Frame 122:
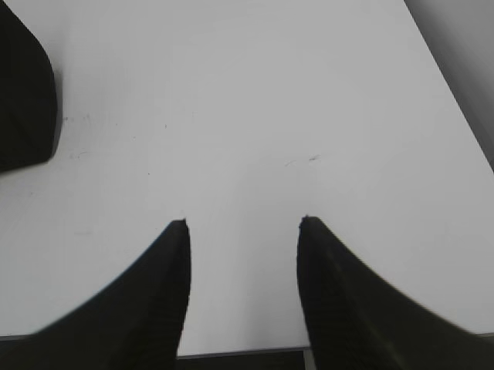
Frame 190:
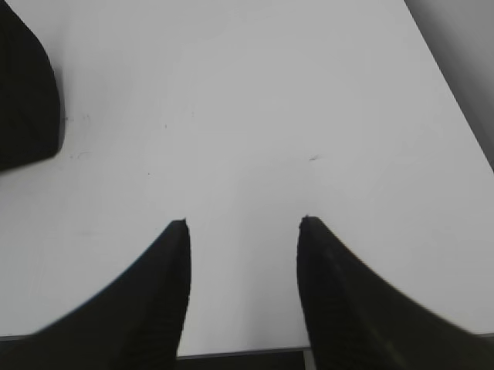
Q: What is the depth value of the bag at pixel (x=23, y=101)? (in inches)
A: ~14.3 inches
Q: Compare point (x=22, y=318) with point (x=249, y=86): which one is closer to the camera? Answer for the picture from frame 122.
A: point (x=22, y=318)
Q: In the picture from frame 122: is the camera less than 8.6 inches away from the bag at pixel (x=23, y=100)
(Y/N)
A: N
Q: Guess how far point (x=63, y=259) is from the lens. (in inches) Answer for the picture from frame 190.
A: ~13.5 inches
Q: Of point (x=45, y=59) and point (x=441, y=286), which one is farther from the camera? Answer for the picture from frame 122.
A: point (x=45, y=59)
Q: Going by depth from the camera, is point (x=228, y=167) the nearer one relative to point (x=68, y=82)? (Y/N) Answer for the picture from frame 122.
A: Y
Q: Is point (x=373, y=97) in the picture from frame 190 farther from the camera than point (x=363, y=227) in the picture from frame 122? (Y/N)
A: Y
